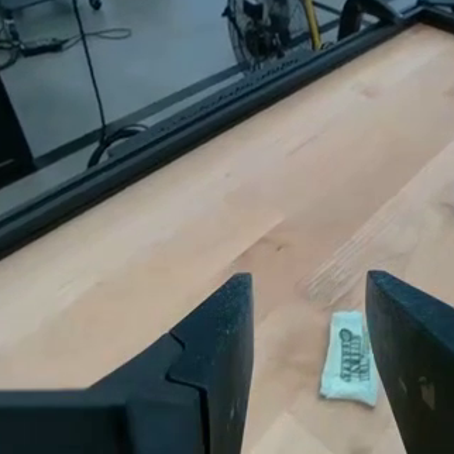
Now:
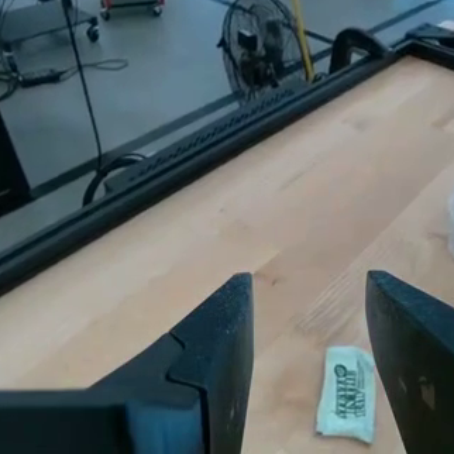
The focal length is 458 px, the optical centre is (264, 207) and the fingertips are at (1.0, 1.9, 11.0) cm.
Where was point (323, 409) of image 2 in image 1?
[328, 373]
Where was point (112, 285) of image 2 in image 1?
[114, 249]
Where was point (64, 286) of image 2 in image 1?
[66, 249]
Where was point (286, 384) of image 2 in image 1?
[291, 347]
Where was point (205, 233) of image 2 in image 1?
[208, 199]
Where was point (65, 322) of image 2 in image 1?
[69, 283]
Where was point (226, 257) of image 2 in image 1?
[230, 222]
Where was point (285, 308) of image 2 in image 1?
[290, 274]
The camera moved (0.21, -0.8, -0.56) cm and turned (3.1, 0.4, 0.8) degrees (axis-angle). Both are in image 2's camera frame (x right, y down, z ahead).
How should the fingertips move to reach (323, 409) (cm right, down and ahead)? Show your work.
Match in image 1: (328, 373)
Lens distortion: small
Without the rotation = (328, 373) rotated by (-3.1, -0.4, -0.8) degrees = (329, 401)
Shift in y = 401 - 409 = -8 px, too small to triangulate
Depth: about 26.7 cm
Right of the camera = (x - centre x) * depth / focal length = (323 - 264) * 26.7 / 458 = 3.4 cm
Down from the camera = (y - centre y) * depth / focal length = (409 - 207) * 26.7 / 458 = 11.8 cm
From the fingertips = (right, down, depth) - fingertips = (3.4, 11.8, 26.7) - (1.0, 1.9, 11.0) = (2.4, 9.9, 15.7) cm
Between the fingers? no
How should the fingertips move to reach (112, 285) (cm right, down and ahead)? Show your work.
Match in image 1: (114, 249)
Lens distortion: small
Without the rotation = (114, 249) rotated by (-3.1, -0.4, -0.8) degrees = (110, 276)
Shift in y = 276 - 285 = -9 px, too small to triangulate
Depth: about 32.9 cm
Right of the camera = (x - centre x) * depth / focal length = (112 - 264) * 32.9 / 458 = -10.9 cm
Down from the camera = (y - centre y) * depth / focal length = (285 - 207) * 32.9 / 458 = 5.6 cm
From the fingertips = (right, down, depth) - fingertips = (-10.9, 5.6, 32.9) - (1.0, 1.9, 11.0) = (-11.9, 3.7, 21.9) cm
Between the fingers? no
